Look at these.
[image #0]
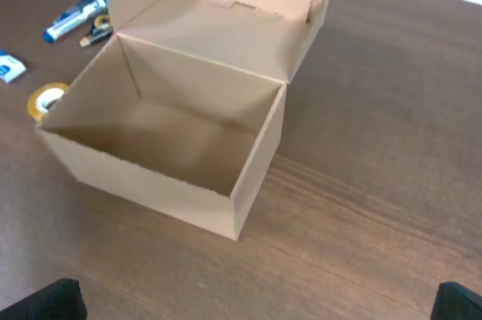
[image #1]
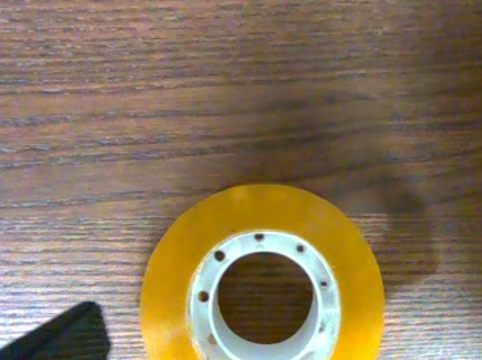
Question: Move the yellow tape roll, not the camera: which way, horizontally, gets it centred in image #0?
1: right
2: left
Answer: 1

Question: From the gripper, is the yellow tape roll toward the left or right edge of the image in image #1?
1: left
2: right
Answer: 2

